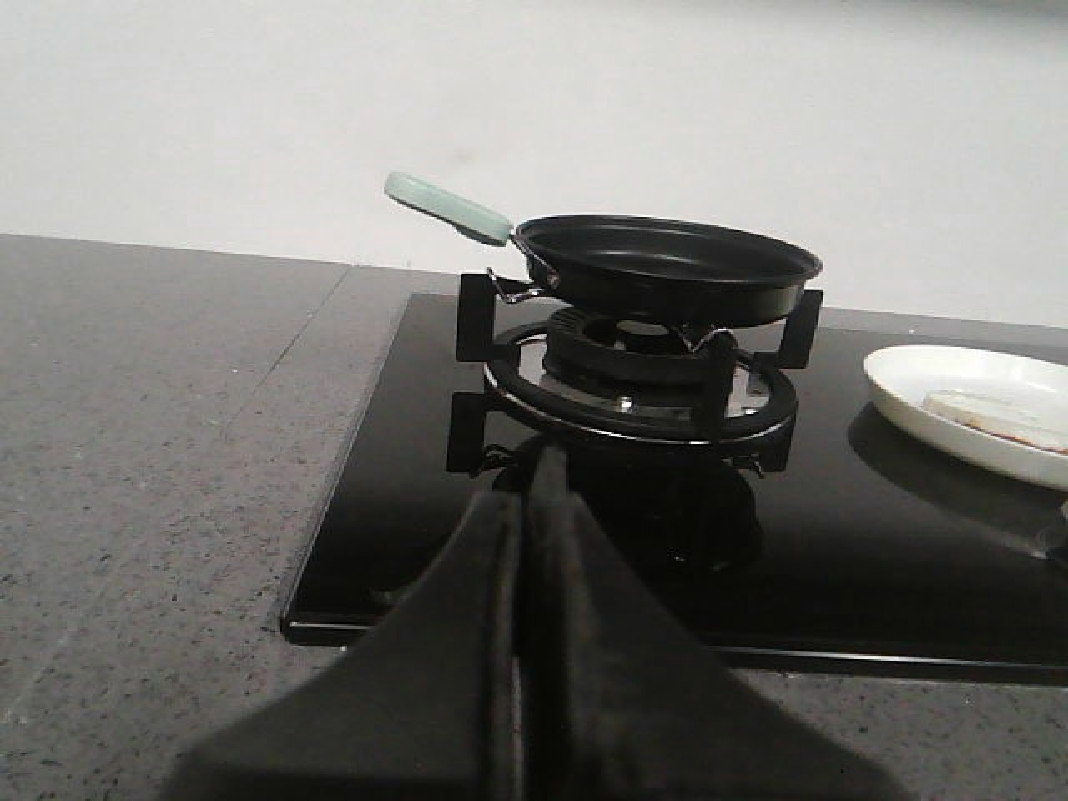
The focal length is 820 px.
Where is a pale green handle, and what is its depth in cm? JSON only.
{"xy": [479, 224], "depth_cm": 38.1}
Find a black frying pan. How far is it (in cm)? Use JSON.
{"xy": [664, 279], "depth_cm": 37.0}
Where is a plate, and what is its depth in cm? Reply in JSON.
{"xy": [903, 374], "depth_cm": 50.9}
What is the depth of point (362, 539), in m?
0.298
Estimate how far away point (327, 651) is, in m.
0.245
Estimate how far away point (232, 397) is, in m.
0.417
